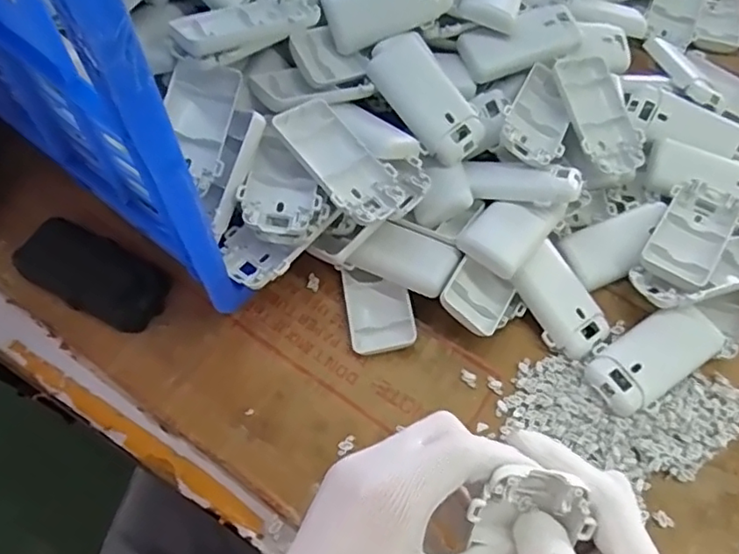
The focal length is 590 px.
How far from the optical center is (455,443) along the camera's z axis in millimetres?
259

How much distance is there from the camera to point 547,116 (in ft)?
1.455

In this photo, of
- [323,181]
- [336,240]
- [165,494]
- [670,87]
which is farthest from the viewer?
[165,494]

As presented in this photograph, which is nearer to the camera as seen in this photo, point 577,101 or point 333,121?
point 333,121

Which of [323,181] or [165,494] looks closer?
[323,181]

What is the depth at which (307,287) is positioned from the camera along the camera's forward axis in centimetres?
43.8

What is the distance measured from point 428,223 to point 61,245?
265 millimetres

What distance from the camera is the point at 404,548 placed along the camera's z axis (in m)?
0.246

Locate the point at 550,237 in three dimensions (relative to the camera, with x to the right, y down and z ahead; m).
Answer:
(0.134, -0.029, 0.438)

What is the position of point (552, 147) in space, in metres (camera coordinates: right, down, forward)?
(0.133, -0.094, 0.432)

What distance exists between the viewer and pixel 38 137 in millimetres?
409

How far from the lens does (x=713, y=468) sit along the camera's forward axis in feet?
1.254

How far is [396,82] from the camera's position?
0.428 metres

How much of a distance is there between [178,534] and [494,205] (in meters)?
0.389

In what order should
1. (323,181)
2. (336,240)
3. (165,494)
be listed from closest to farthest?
(323,181)
(336,240)
(165,494)

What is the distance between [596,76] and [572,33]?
39 millimetres

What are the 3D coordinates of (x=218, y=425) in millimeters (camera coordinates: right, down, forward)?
(-101, 100, 395)

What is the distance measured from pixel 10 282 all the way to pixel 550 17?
0.457m

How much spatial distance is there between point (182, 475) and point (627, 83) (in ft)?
1.469

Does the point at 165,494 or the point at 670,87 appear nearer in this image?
the point at 670,87

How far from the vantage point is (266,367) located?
0.418 meters

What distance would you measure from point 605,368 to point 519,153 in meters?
0.160

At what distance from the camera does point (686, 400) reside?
396mm
